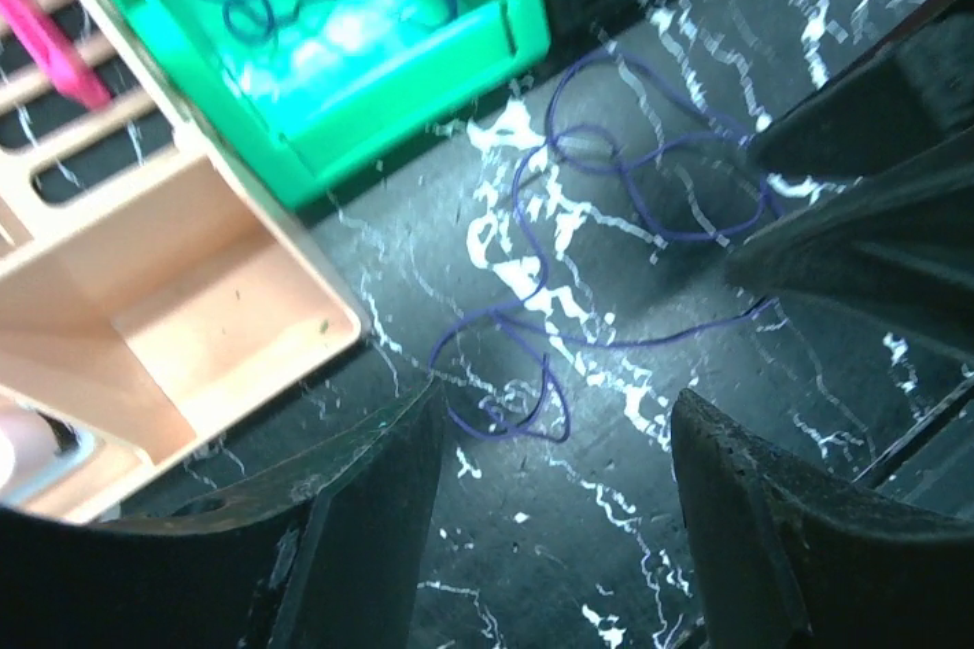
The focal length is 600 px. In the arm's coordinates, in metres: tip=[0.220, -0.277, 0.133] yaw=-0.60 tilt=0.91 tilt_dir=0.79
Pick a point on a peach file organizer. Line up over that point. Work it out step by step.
Peach file organizer: at (174, 306)
Spot straight below the gripper: (497, 367)
Offset right in the image ~ -0.129 m
Offset up in the image ~ 0.026 m
Image right, in the arm's axes = (cos(yaw), sin(yaw)) = (cos(-0.60), sin(-0.60)) = (0.825, -0.565)
Image up, in the arm's axes = (-sin(yaw), cos(yaw)) = (0.565, 0.825)
Move = offset right * image right + offset up * image up = -0.129 * (0.825, -0.565) + 0.026 * (0.565, 0.825) = (-0.092, 0.094) m
Target = tip + move = (0.220, -0.277) + (-0.092, 0.094) = (0.128, -0.183) m
Distance to move = sqrt((-0.092)**2 + 0.094**2) = 0.132 m
Already lined up (within 0.02 m)? 0.132 >= 0.02, so no
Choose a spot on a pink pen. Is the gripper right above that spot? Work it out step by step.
Pink pen: at (74, 80)
Spot straight below the gripper: (497, 367)
Offset right in the image ~ -0.150 m
Offset up in the image ~ 0.103 m
Image right, in the arm's axes = (cos(yaw), sin(yaw)) = (cos(-0.60), sin(-0.60)) = (0.825, -0.565)
Image up, in the arm's axes = (-sin(yaw), cos(yaw)) = (0.565, 0.825)
Move = offset right * image right + offset up * image up = -0.150 * (0.825, -0.565) + 0.103 * (0.565, 0.825) = (-0.066, 0.170) m
Target = tip + move = (0.220, -0.277) + (-0.066, 0.170) = (0.154, -0.107) m
Distance to move = sqrt((-0.066)**2 + 0.170**2) = 0.182 m
Lined up (within 0.02 m)? 0.182 >= 0.02, so no
